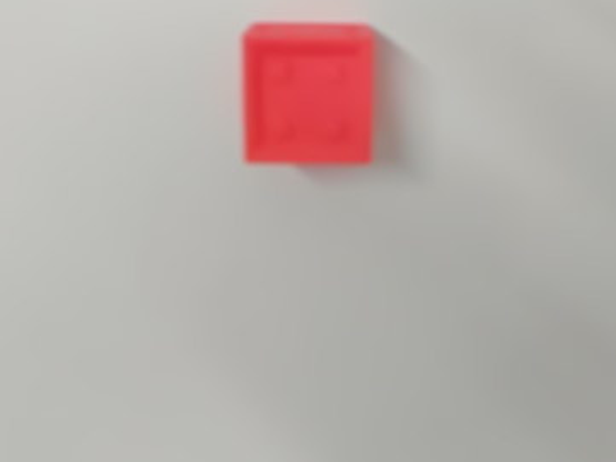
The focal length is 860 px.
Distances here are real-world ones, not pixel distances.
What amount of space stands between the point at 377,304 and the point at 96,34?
0.184 metres

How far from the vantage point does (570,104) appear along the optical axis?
397mm

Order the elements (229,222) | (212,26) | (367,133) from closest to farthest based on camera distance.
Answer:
(367,133), (212,26), (229,222)

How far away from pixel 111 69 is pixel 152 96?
2.2 cm

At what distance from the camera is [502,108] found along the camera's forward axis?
39.8cm

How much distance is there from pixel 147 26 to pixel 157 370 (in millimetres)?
171

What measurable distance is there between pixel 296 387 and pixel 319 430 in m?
0.027

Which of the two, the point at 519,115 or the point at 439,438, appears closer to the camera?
the point at 519,115

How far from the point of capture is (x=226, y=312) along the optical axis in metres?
0.431

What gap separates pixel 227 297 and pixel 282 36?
0.139 metres

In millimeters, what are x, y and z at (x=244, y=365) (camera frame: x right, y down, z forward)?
(-32, 68, 439)

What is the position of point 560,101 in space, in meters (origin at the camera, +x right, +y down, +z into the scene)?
(0.117, -0.060, 0.397)

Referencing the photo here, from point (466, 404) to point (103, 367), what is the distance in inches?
7.29

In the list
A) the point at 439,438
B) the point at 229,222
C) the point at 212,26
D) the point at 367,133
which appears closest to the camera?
the point at 367,133

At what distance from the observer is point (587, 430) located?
0.447m

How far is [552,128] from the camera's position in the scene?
40.1 cm

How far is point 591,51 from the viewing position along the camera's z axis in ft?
1.279

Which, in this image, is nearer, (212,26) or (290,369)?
(212,26)

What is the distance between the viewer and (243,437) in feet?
1.480

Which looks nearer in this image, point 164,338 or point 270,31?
point 270,31

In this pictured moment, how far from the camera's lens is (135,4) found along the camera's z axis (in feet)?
1.269

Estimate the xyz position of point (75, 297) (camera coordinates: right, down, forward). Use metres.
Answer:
(-0.114, 0.033, 0.429)

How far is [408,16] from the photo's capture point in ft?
1.268
